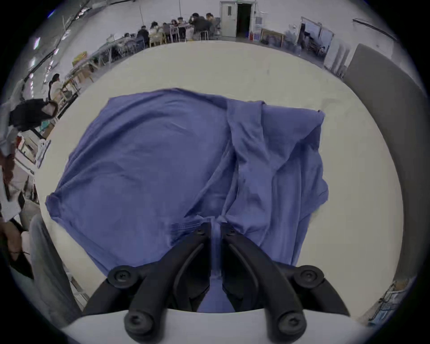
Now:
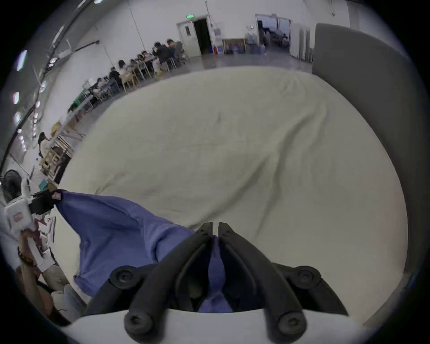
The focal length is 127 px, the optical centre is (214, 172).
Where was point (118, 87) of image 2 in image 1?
[144, 45]
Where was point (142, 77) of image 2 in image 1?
[171, 41]
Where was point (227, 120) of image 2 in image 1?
[276, 72]
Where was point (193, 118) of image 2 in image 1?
[244, 62]
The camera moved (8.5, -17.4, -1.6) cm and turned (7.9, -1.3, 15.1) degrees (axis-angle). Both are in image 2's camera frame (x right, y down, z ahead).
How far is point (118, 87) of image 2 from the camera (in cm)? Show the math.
In image 1: (144, 45)
Lens distortion: too large to triangulate
Depth by eye ≈ 354.2 cm
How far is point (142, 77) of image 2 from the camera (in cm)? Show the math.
In image 1: (171, 41)
Lens distortion: too large to triangulate
Depth by eye ≈ 372.4 cm
